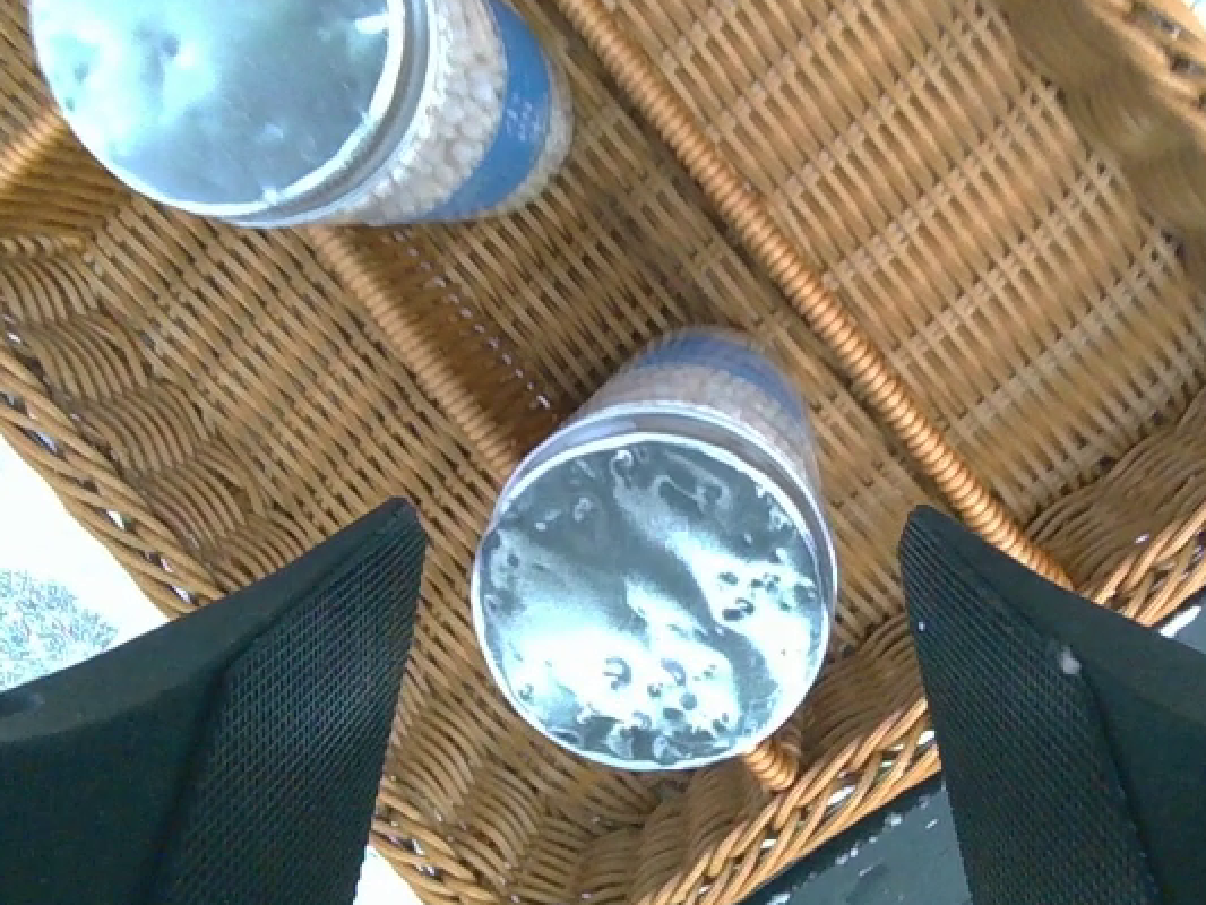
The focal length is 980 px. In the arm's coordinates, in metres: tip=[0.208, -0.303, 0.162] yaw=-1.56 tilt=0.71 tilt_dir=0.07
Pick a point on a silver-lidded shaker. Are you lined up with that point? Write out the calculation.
Silver-lidded shaker: pixel (657, 578)
Spot straight below the gripper: (664, 519)
Gap right in the image ≈ -0.001 m
Gap up in the image ≈ -0.008 m
Image right, in the arm's axes = (cos(yaw), sin(yaw)) = (cos(-1.56), sin(-1.56)) = (0.011, -1.000)
Image up, in the arm's axes = (-sin(yaw), cos(yaw)) = (1.000, 0.011)
Move = gap right · image right + gap up · image up = -0.001 · (0.011, -1.000) + (-0.008) · (1.000, 0.011) = (-0.008, 0.001) m
Target = tip + move = (0.208, -0.303) + (-0.008, 0.001) = (0.200, -0.302) m
Length of the move = √((-0.008)² + 0.001²) = 0.008 m
Lined up (within 0.02 m)? 0.008 < 0.02, so yes
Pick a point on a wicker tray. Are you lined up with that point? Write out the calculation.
Wicker tray: pixel (931, 166)
Spot straight below the gripper: (664, 519)
Gap right in the image ≈ 0.068 m
Gap up in the image ≈ 0.064 m
Image right, in the arm's axes = (cos(yaw), sin(yaw)) = (cos(-1.56), sin(-1.56)) = (0.011, -1.000)
Image up, in the arm's axes = (-sin(yaw), cos(yaw)) = (1.000, 0.011)
Move = gap right · image right + gap up · image up = 0.068 · (0.011, -1.000) + 0.064 · (1.000, 0.011) = (0.065, -0.067) m
Target = tip + move = (0.208, -0.303) + (0.065, -0.067) = (0.273, -0.370) m
Length of the move = √(0.065² + (-0.067)²) = 0.093 m
Lined up (within 0.02 m)? 0.093 ≥ 0.02, so no
